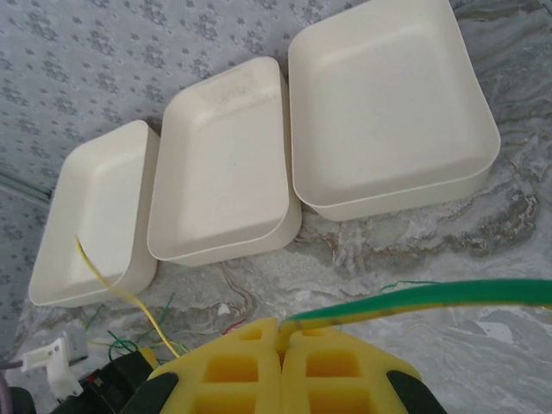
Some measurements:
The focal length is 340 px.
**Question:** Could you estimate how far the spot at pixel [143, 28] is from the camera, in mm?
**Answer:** 566 mm

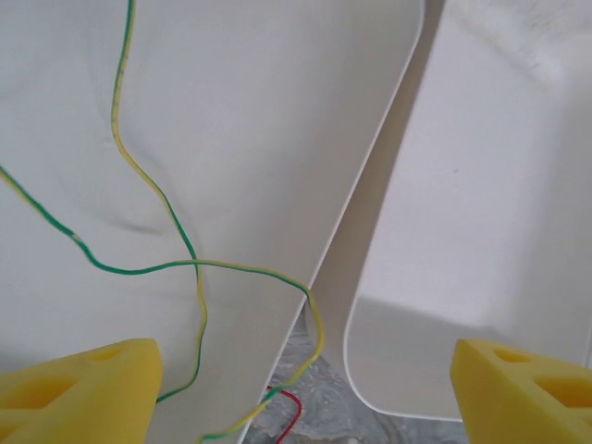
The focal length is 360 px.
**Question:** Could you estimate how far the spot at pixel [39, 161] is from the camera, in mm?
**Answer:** 203 mm

